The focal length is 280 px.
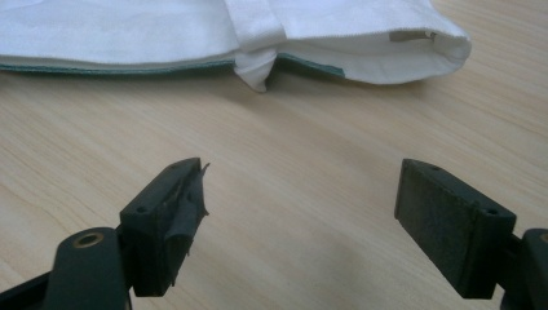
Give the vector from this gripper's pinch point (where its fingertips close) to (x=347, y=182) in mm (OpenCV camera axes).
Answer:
(34, 10, 51)

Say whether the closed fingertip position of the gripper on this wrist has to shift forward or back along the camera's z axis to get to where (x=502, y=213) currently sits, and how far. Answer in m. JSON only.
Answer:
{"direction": "back", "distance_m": 0.047}

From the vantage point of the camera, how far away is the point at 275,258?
14.2 cm

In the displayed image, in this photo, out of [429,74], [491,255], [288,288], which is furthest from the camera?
[429,74]

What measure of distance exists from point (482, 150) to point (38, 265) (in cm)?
25.8

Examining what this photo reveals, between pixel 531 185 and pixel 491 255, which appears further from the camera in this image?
pixel 531 185

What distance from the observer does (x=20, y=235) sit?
145 millimetres

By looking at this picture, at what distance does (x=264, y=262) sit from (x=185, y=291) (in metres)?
0.040

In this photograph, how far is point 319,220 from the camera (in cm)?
15.2

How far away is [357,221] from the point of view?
15.2 cm

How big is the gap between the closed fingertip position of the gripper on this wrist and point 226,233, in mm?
60

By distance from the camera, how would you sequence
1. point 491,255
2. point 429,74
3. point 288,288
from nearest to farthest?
point 491,255, point 288,288, point 429,74

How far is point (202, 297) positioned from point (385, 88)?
0.177 m

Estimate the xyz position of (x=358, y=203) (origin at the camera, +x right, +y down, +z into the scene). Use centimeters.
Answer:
(4.8, 2.7, 15.7)

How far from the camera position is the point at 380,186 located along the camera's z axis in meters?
0.162

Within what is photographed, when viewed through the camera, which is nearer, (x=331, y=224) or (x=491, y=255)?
(x=491, y=255)

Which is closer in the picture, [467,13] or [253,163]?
[253,163]

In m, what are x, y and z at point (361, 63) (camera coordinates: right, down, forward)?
(0.062, -0.064, 0.199)

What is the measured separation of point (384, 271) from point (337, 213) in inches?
1.42

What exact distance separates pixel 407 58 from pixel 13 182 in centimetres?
26.0

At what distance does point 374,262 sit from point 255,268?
6.0cm

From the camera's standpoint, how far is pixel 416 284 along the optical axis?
0.137 metres

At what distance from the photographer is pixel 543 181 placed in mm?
166

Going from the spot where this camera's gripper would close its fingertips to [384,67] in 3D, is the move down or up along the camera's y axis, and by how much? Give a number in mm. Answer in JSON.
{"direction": "up", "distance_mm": 68}

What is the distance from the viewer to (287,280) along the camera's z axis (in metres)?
0.137

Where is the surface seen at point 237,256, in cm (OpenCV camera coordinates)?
(-1.8, 5.2, 14.2)

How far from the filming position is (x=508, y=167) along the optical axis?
170 mm
